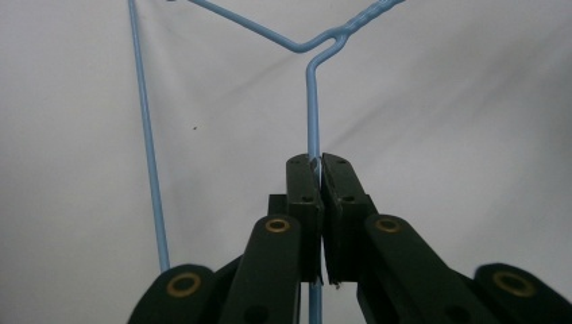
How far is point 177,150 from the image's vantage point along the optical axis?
0.617 ft

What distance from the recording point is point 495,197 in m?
0.186

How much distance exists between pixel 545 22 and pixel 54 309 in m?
0.417

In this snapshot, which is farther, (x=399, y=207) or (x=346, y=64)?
(x=346, y=64)

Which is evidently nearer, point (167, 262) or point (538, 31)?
point (167, 262)

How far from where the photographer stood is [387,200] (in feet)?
0.594

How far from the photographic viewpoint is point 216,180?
7.12 inches

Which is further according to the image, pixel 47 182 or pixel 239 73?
pixel 239 73

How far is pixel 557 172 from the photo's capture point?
0.195m

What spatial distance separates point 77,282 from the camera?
6.02 inches

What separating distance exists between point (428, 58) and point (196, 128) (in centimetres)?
18.9

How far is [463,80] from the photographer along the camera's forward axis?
226 millimetres

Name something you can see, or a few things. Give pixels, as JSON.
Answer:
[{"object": "hanger", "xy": [312, 101]}]

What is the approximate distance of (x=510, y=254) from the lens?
17.1 centimetres

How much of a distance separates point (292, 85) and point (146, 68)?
10.9 cm

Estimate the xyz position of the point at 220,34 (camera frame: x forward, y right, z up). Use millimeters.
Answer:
(233, -51, 102)

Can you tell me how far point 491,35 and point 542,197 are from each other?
0.478ft

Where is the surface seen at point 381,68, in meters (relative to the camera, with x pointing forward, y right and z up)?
(0.226, 0.075, 0.073)
